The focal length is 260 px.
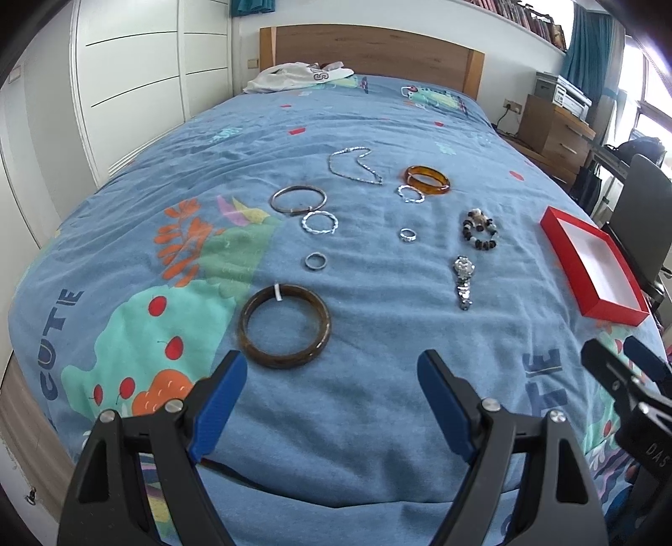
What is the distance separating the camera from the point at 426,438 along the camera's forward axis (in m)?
0.15

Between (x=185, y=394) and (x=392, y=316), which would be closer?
(x=185, y=394)

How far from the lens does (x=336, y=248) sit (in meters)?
0.26

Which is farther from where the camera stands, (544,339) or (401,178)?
(401,178)

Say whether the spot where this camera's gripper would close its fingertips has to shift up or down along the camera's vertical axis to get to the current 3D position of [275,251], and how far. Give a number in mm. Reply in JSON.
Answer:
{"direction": "up", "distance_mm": 66}

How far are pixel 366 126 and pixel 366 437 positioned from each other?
653 mm

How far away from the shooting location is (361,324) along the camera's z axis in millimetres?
207

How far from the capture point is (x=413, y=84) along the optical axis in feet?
3.64

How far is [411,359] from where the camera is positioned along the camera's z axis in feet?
0.61

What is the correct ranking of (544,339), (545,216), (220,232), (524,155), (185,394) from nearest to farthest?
1. (185,394)
2. (544,339)
3. (220,232)
4. (545,216)
5. (524,155)

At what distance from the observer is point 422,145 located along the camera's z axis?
50.0 cm

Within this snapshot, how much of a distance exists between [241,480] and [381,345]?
151mm

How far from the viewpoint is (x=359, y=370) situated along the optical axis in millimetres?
180

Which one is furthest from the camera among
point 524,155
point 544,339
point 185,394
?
point 524,155

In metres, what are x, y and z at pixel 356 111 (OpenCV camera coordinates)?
(0.076, -0.555, 0.702)

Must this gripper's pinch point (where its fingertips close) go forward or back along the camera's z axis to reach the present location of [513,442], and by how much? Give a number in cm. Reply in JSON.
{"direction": "back", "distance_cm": 8.1}

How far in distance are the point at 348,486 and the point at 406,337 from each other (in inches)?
4.84

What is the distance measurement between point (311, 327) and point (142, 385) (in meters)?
0.15

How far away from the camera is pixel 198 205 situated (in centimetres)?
30.3

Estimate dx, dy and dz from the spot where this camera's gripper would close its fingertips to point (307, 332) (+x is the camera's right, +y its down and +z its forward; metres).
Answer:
(-0.020, 0.005, 0.071)

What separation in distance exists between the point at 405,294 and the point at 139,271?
29.1 centimetres

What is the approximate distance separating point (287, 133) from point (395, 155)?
24.0 centimetres

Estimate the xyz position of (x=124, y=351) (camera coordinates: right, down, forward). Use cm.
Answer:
(-19.2, 6.4, 17.4)

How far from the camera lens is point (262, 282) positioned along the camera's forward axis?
231 mm

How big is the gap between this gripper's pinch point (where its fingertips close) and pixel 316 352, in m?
0.06

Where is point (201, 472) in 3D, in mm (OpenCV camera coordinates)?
(-94, 135, 129)

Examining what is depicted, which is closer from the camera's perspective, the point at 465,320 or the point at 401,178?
the point at 465,320
